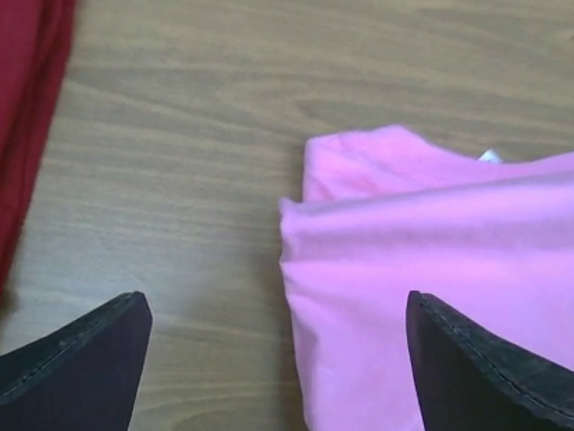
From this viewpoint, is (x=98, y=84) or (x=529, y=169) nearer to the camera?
(x=98, y=84)

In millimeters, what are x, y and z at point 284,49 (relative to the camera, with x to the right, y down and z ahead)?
(-1, -89, 301)

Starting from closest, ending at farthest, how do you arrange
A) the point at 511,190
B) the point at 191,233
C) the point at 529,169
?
the point at 511,190
the point at 191,233
the point at 529,169

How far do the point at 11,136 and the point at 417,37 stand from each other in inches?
8.64

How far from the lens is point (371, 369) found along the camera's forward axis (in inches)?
9.80

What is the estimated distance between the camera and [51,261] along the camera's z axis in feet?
0.867

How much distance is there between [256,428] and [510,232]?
6.06 inches

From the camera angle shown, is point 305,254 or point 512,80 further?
point 512,80

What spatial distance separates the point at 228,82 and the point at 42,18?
91mm

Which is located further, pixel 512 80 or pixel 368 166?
pixel 512 80

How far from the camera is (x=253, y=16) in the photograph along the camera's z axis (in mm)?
302

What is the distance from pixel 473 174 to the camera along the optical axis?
0.973 feet

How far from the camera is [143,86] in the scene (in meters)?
0.286

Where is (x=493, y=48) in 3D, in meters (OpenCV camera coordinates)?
(0.120, -0.097, 0.321)

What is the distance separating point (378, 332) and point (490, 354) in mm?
160

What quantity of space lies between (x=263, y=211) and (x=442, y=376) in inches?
7.09

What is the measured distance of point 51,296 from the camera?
0.261m

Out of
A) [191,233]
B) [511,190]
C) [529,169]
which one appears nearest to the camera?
[511,190]

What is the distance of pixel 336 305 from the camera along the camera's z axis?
25.1cm

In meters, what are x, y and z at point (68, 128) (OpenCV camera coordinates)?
(-0.109, -0.043, 0.277)

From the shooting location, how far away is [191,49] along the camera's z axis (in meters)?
0.294

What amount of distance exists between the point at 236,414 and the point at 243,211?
101mm

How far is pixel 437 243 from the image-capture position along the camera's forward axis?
0.253 meters
